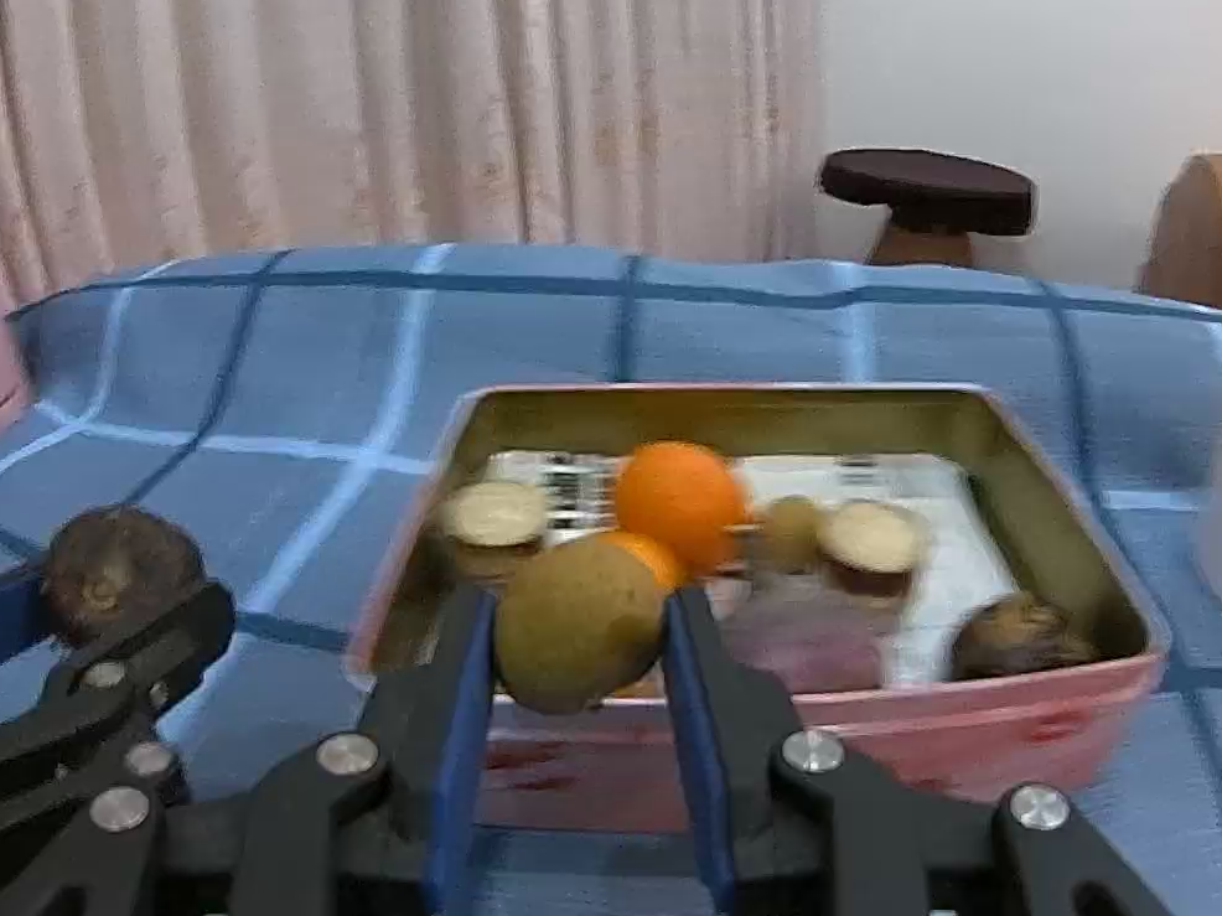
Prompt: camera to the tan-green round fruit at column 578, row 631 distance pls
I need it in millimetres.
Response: about 107mm

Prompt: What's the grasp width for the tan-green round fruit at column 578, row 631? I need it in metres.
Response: about 0.024m

